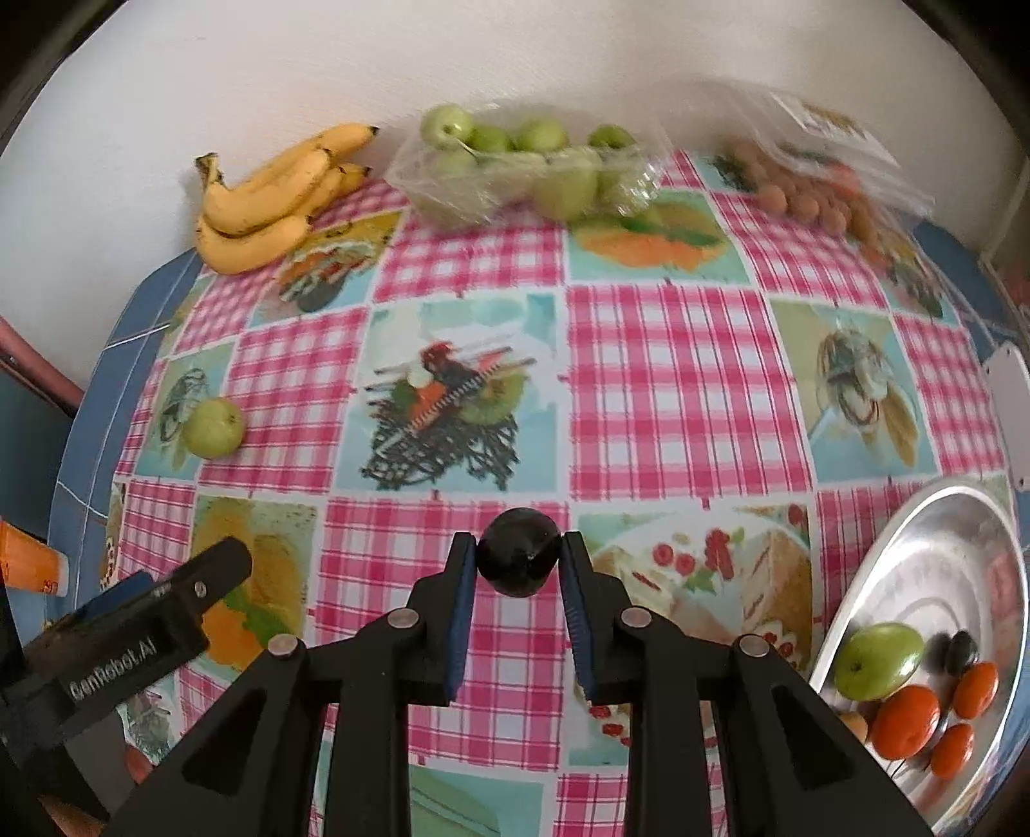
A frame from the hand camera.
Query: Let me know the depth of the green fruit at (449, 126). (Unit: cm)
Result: 22.2 centimeters
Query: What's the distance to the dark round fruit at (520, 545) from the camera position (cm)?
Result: 10.9 centimeters
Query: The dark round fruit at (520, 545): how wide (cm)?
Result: 2.3 centimeters
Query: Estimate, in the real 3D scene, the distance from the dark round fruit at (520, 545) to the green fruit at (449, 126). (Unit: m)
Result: 0.292 meters
